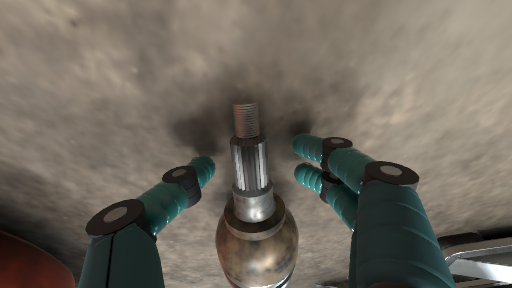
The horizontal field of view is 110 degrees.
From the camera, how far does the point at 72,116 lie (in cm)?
11.8

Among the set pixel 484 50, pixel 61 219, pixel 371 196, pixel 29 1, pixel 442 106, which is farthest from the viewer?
pixel 61 219

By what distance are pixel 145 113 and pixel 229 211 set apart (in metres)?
0.091

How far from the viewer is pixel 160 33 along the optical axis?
9.3cm

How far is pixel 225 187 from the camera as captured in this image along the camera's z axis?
0.168 metres

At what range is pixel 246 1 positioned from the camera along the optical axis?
8.6 cm

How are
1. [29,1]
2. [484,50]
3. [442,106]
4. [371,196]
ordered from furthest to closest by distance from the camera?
[442,106], [484,50], [29,1], [371,196]

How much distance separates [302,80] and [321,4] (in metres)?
0.037

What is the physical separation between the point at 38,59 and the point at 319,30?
15.2 cm

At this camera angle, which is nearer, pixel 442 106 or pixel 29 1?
pixel 29 1

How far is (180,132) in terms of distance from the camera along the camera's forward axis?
0.129 meters

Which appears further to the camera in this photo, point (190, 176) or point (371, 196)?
point (190, 176)

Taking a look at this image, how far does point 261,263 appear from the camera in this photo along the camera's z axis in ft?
0.391

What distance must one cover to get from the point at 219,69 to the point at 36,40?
0.303 ft

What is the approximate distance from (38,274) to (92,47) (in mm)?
246

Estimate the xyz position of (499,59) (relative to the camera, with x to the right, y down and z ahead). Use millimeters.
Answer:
(148, -51, 109)

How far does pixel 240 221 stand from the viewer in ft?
0.418

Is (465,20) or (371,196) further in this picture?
(465,20)

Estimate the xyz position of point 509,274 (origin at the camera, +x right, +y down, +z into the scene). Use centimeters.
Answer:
(33.6, 17.3, 23.8)

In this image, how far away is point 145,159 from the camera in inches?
5.62

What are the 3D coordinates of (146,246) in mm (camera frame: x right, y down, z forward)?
(-38, 36, 63)

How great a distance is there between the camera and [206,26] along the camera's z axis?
92mm

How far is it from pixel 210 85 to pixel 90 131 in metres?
0.093
